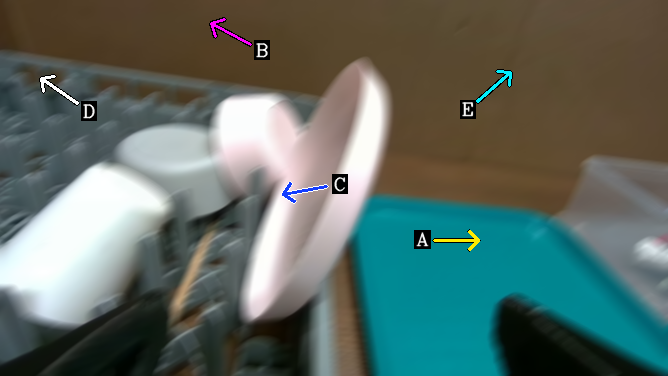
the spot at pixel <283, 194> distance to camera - 30.3 cm.
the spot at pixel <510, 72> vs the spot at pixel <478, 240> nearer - The spot at pixel <478, 240>.
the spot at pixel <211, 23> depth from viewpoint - 51.1 cm.
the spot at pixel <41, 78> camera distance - 44.3 cm.
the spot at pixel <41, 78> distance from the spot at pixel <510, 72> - 69.4 cm.
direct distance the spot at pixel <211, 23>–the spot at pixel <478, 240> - 49.3 cm.
